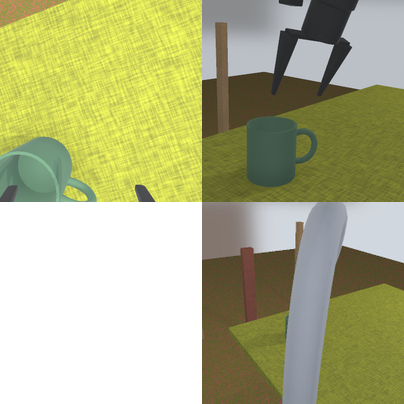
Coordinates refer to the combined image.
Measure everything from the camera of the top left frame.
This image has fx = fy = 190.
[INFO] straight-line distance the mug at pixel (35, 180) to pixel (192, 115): 222 mm
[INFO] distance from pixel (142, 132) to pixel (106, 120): 49 mm
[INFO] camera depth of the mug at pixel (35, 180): 256 mm
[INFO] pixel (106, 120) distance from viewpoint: 264 mm
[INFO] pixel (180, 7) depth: 268 mm
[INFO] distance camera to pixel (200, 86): 267 mm
